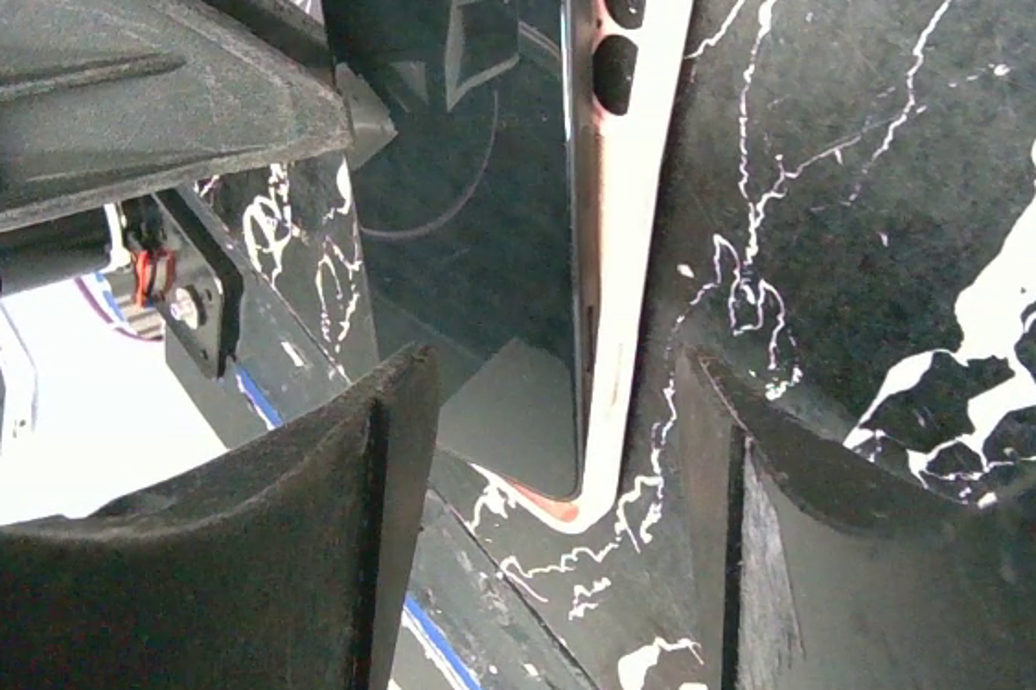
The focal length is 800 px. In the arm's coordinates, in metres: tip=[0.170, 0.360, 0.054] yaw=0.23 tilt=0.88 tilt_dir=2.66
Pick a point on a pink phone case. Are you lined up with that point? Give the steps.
Pink phone case: at (637, 166)
Going straight down, the gripper lands at: (672, 302)
Gap right in the picture ~ -0.004 m
Gap up in the picture ~ 0.031 m
Picture right, in the arm's axes = (cos(yaw), sin(yaw)) = (cos(0.23), sin(0.23)) = (0.974, 0.228)
Picture up, in the arm's axes = (-sin(yaw), cos(yaw)) = (-0.228, 0.974)
Move = gap right * picture right + gap up * picture up = -0.004 * (0.974, 0.228) + 0.031 * (-0.228, 0.974) = (-0.011, 0.029) m
New position = tip + move = (0.170, 0.360) + (-0.011, 0.029) = (0.159, 0.389) m
Distance to move = sqrt((-0.011)**2 + 0.029**2) = 0.031 m
Lined up (within 0.02 m)? 0.031 >= 0.02, so no
